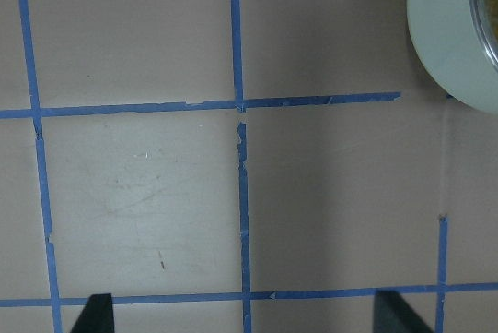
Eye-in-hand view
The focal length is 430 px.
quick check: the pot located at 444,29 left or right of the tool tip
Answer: right
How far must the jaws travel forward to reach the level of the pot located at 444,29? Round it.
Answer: roughly 10 inches
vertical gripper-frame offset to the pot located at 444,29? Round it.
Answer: 6 inches up
